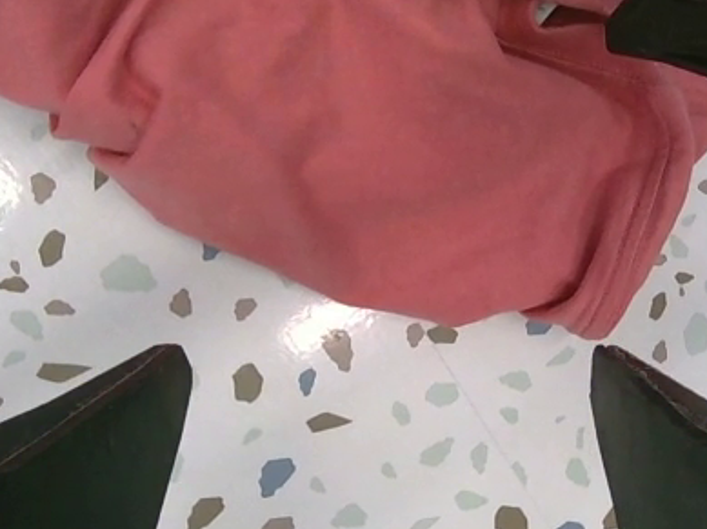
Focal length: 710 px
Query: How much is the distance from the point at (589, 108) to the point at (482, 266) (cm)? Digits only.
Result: 7.9
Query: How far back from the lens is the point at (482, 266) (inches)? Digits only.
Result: 11.3
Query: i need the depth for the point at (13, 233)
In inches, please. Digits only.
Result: 10.8
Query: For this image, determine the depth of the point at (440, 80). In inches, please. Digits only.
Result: 10.3
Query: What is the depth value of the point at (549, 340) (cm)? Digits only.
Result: 32.1
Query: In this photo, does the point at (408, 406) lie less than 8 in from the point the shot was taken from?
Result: no
